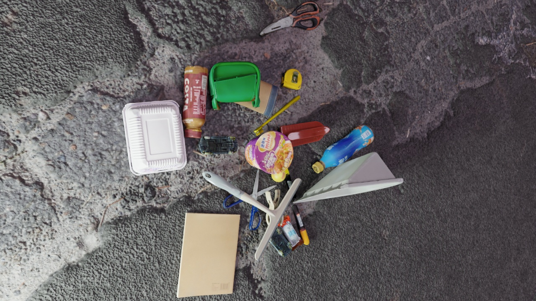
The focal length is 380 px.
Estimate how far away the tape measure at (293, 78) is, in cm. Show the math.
Edges: (291, 68), (291, 89)
Actual span across the line of sight ≈ 5.9 cm
Span in the image = 89 − 68 = 21 px
Distance from the camera = focal length × actual span / span in the image = 380 × 5.9 / 21 = 106.8 cm
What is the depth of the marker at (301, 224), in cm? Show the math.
Edges: (293, 204), (307, 245)
Actual span across the line of sight ≈ 12.5 cm
Span in the image = √((307 − 293)² + (245 − 204)²) = 43 px
Distance from the camera = focal length × actual span / span in the image = 380 × 12.5 / 43 = 110.5 cm
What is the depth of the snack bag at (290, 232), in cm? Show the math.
Edges: (282, 217), (298, 246)
Actual span across the line of sight ≈ 9.3 cm
Span in the image = √((298 − 282)² + (246 − 217)²) = 33 px
Distance from the camera = focal length × actual span / span in the image = 380 × 9.3 / 33 = 107.1 cm
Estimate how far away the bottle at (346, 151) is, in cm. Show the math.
Edges: (313, 170), (371, 129)
Actual span across the line of sight ≈ 21.2 cm
Span in the image = √((371 − 313)² + (170 − 129)²) = 71 px
Distance from the camera = focal length × actual span / span in the image = 380 × 21.2 / 71 = 113.5 cm
